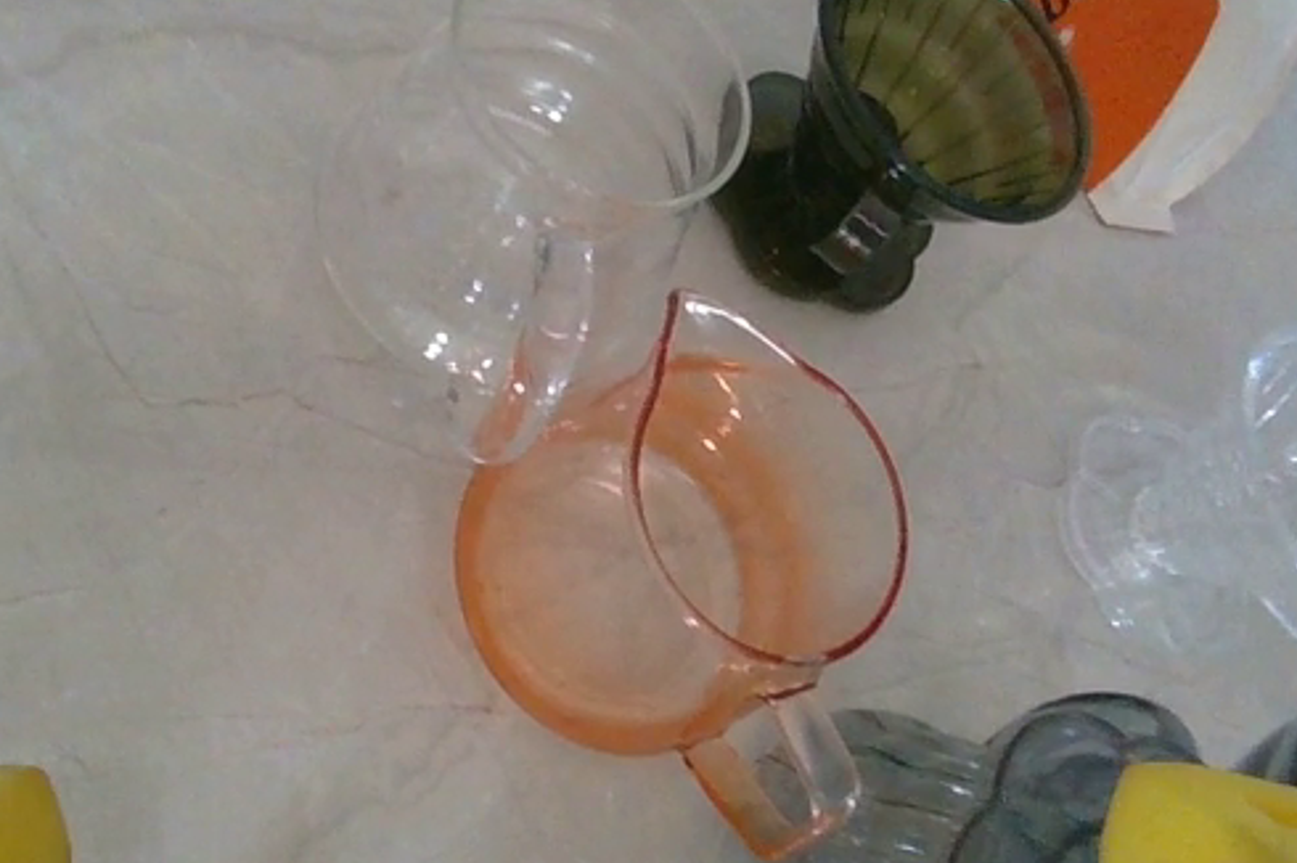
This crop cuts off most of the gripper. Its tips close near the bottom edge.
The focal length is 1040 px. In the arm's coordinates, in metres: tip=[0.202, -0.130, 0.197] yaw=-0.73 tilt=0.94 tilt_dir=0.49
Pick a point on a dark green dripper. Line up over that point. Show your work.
Dark green dripper: at (946, 83)
Where the gripper would land: (252, 854)
Error right in the image ~ 0.198 m
Error up in the image ~ 0.251 m
Image right, in the arm's axes = (cos(yaw), sin(yaw)) = (cos(-0.73), sin(-0.73)) = (0.745, -0.667)
Image up, in the arm's axes = (-sin(yaw), cos(yaw)) = (0.667, 0.745)
Move = error right * image right + error up * image up = 0.198 * (0.745, -0.667) + 0.251 * (0.667, 0.745) = (0.315, 0.055) m
New position = tip + move = (0.202, -0.130) + (0.315, 0.055) = (0.517, -0.075) m
Length of the move = sqrt(0.315**2 + 0.055**2) = 0.320 m
Lined up before moving (within 0.02 m)? 0.320 >= 0.02, so no
